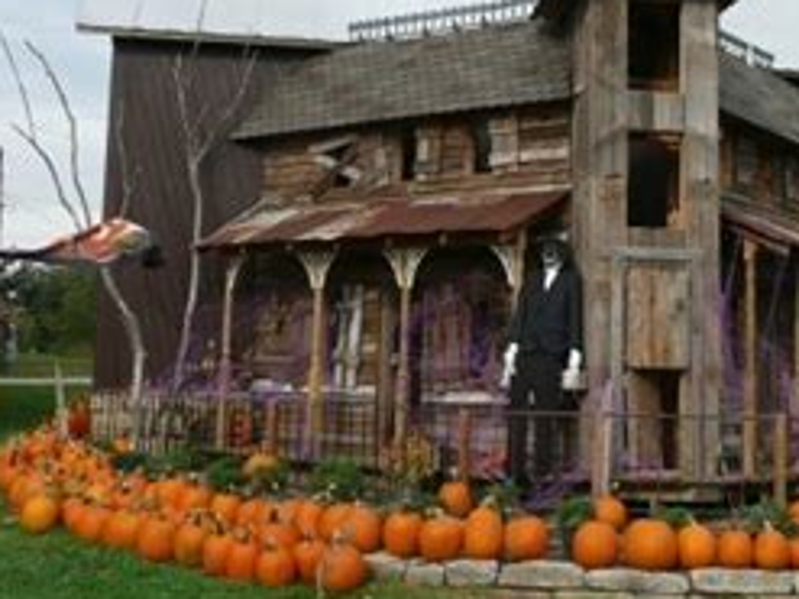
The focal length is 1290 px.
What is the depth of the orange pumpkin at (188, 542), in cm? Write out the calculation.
Opposite edges: (190, 518), (190, 567)
Real size: about 38.9 cm
Apparent size = 567 - 518 = 49 px
Distance = focal length * real size / apparent size = 1290 * 38.9 / 49 = 1024.1 cm
